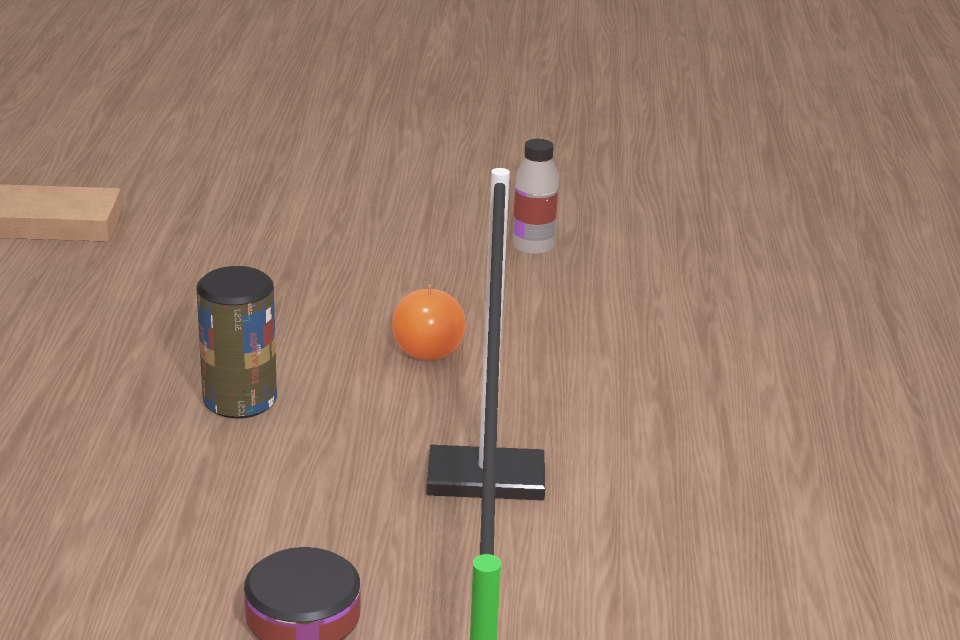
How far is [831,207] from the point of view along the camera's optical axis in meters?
1.871

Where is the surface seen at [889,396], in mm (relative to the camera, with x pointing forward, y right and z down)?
(1522, 380, 71)

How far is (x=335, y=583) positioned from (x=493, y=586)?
10.20 inches

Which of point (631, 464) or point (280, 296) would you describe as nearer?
point (631, 464)

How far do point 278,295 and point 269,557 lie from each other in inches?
18.43

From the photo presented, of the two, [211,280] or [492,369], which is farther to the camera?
[211,280]

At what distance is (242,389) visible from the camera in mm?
1431

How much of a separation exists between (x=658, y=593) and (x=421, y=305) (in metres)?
0.389

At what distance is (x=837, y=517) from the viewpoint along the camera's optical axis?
1.355 meters

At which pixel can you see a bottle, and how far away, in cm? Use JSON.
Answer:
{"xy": [536, 199], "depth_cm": 171.4}

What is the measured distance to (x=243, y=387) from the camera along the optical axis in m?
1.430

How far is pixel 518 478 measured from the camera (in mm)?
1360

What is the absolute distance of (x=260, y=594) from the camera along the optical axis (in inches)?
46.78

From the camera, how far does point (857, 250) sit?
5.839 ft

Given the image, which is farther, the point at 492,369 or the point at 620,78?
the point at 620,78

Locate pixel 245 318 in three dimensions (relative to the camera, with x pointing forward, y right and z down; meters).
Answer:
(1.397, -0.200, -0.001)

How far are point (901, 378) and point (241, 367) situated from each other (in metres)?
0.619

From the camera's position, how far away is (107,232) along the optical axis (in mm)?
1727
